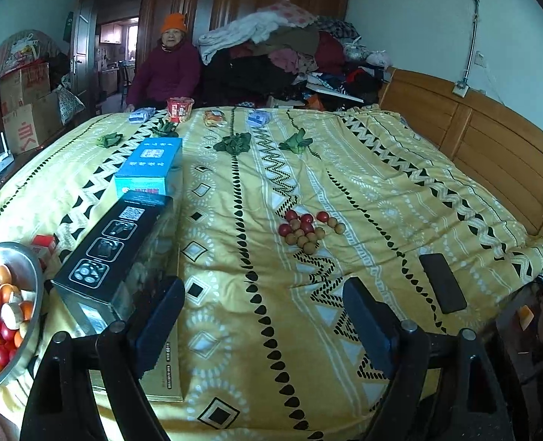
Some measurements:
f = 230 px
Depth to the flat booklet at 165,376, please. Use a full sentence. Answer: The camera depth at the flat booklet at 165,376 is 18.5 cm.
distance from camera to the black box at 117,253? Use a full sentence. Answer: In this image, the depth of the black box at 117,253 is roughly 18.7 cm.
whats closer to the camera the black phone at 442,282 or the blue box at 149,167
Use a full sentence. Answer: Of the black phone at 442,282 and the blue box at 149,167, the one in front from the camera's view is the blue box.
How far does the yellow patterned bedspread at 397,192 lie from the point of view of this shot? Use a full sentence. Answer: From the lens, the yellow patterned bedspread at 397,192 is about 65.6 cm away.
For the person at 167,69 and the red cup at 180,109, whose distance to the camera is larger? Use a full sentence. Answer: When the person at 167,69 and the red cup at 180,109 are compared by camera distance, the farther is the person.
